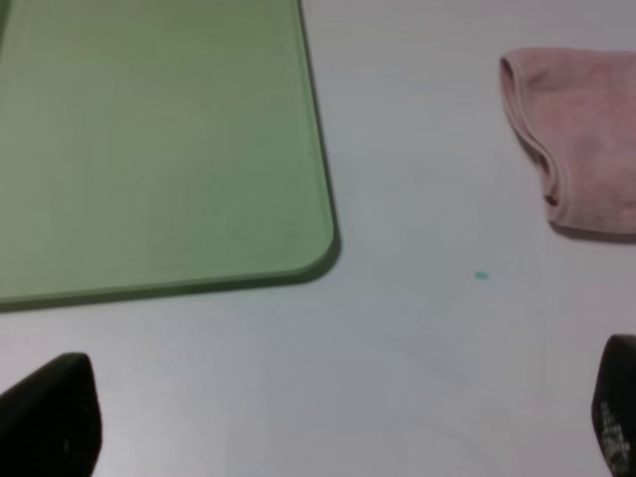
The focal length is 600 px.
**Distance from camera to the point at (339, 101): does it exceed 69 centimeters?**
No.

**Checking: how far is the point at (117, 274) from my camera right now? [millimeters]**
403

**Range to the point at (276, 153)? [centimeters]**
46.3

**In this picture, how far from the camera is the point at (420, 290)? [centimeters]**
40.0

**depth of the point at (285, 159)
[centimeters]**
46.0

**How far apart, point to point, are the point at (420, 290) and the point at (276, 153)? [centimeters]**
15.4

